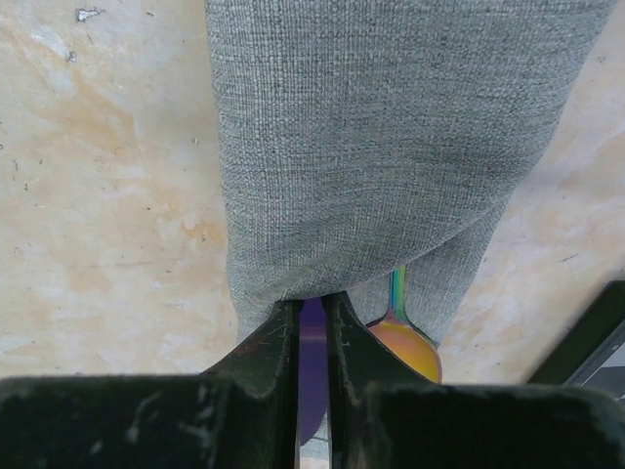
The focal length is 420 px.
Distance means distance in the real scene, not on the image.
Judging from the image, how far is the spot at x=133, y=301 from the spot at x=410, y=207? 115 mm
Work out whether the spot at x=151, y=337 or the spot at x=267, y=149 is the more distant one. The spot at x=151, y=337
Which of the spot at x=605, y=144 and the spot at x=584, y=232 is at the greater distance from the camera? The spot at x=584, y=232
Which would the camera see as farther away: the spot at x=410, y=207 or the spot at x=133, y=301? The spot at x=133, y=301
How far from the spot at x=584, y=232 is the spot at x=605, y=144? 42 mm
Let me check the distance from the spot at x=267, y=149 to the spot at x=78, y=355. 142 mm
How far away from the viewer does the spot at x=78, y=355 sit? 186 mm
